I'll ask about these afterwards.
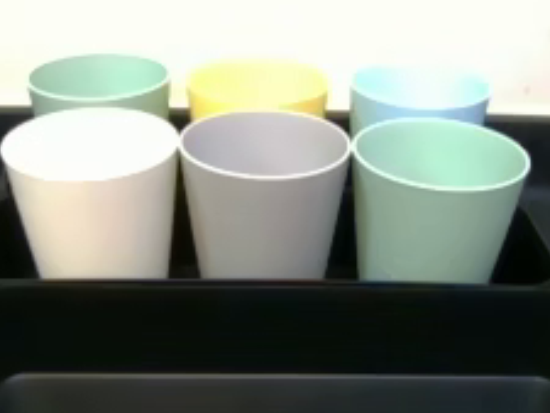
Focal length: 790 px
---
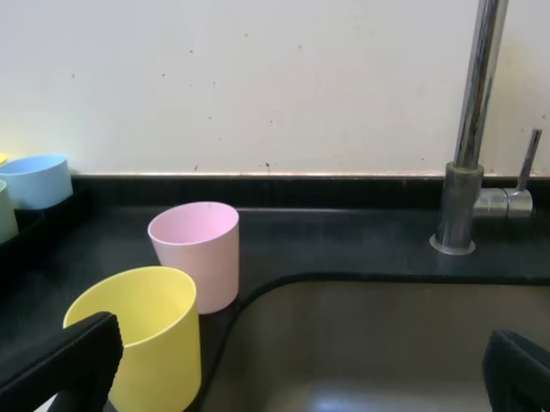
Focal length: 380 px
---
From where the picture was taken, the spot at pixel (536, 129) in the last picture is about 39.6 centimetres away.
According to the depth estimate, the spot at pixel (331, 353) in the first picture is 33.5 centimetres from the camera.
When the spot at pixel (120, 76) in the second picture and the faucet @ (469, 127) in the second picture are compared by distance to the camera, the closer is the faucet @ (469, 127) in the second picture.
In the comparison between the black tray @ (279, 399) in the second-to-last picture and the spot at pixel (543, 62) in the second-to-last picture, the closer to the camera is the black tray @ (279, 399) in the second-to-last picture.
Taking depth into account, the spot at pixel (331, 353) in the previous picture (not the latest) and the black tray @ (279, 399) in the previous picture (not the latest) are 3.0 centimetres apart.
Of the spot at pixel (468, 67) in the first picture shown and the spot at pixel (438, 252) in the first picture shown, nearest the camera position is the spot at pixel (438, 252) in the first picture shown.
